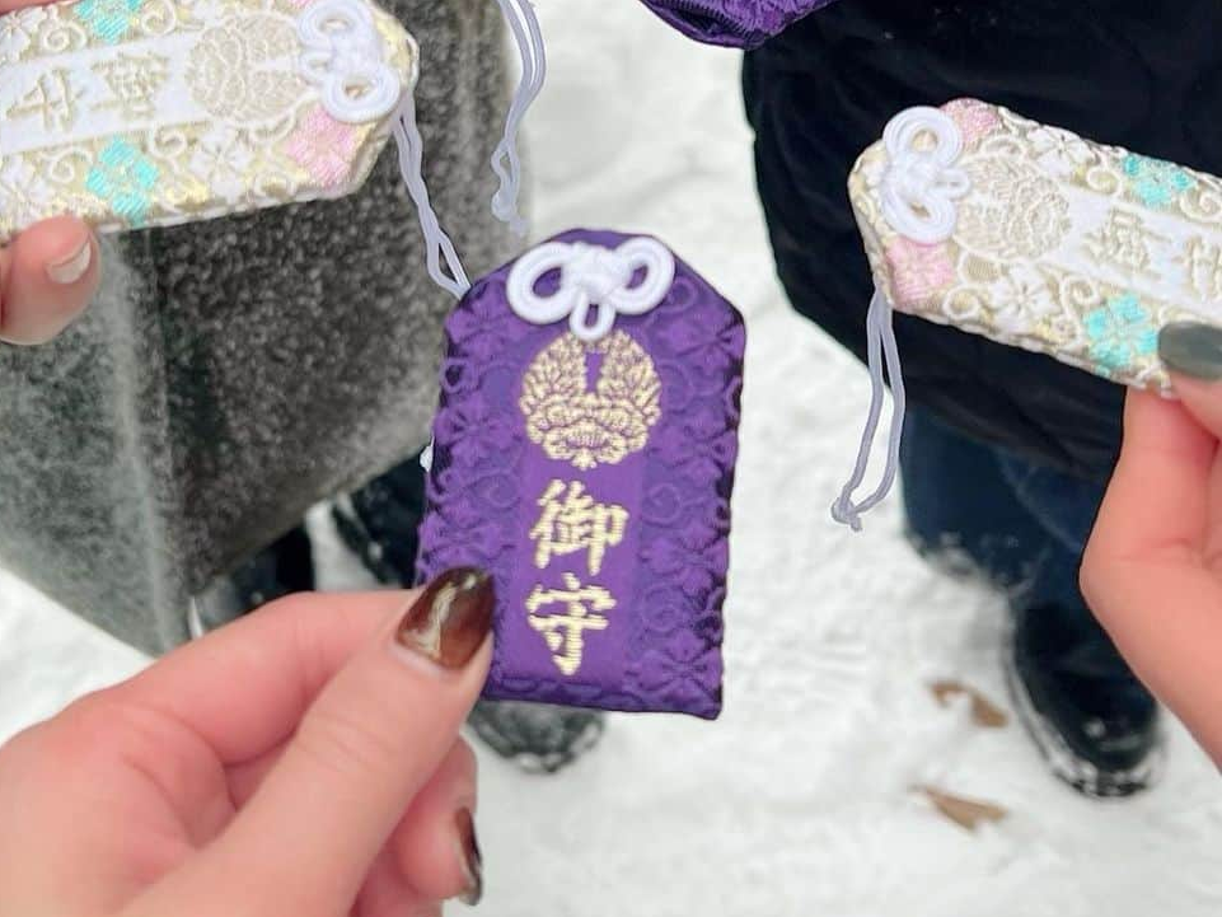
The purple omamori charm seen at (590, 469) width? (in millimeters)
Around 49 millimeters, I'd say.
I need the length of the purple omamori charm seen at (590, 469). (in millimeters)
76 millimeters or so.
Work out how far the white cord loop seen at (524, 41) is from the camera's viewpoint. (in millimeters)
I'd say 388 millimeters.
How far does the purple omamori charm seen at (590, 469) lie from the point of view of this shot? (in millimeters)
It's roughly 361 millimeters from the lens.
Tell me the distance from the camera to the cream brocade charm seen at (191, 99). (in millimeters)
Maybe 367 millimeters.
